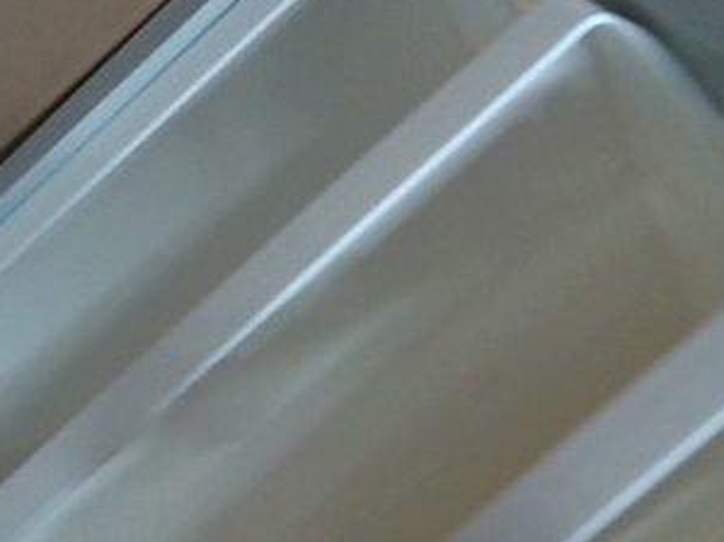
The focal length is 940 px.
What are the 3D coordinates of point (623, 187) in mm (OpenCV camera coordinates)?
(56, -18, 202)

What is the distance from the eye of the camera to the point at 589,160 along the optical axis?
19.0 cm

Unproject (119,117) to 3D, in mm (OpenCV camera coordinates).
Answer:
(-56, -35, 215)

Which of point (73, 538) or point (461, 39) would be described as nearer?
point (73, 538)

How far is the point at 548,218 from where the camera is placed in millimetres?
195

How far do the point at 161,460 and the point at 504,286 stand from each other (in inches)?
3.17

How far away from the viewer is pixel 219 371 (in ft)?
0.553

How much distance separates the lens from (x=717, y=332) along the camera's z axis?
0.133 metres

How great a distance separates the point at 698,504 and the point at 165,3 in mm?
162

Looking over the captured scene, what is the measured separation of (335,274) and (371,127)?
83 millimetres

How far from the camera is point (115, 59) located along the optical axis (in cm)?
22.0

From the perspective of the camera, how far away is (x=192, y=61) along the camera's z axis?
213 millimetres

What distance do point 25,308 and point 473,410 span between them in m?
0.111

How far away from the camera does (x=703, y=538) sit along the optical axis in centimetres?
21.3

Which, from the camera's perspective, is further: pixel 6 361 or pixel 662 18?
pixel 6 361

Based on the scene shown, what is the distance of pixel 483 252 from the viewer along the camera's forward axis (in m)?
0.191

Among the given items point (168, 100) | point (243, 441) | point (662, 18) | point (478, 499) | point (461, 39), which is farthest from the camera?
point (478, 499)

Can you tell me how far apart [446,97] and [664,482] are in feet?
0.250

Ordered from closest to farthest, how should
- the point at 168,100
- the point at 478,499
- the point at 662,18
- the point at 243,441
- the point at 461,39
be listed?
1. the point at 662,18
2. the point at 243,441
3. the point at 168,100
4. the point at 461,39
5. the point at 478,499

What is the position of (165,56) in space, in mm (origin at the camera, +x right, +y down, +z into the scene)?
(-45, -49, 216)

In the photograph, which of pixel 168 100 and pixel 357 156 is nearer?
pixel 168 100

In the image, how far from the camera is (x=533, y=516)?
132mm

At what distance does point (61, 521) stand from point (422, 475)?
0.098 metres
